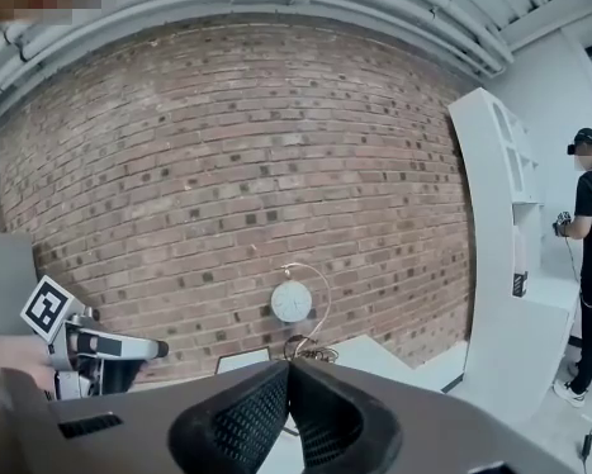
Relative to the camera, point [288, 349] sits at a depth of 0.700 m.
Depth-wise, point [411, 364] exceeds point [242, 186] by 0.161 m.
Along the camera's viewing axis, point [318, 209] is 0.760 m out.
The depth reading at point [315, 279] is 0.744 m.
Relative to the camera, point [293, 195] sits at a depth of 0.739 m.
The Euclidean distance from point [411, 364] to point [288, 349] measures 0.765 m.
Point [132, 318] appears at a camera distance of 0.568 m.
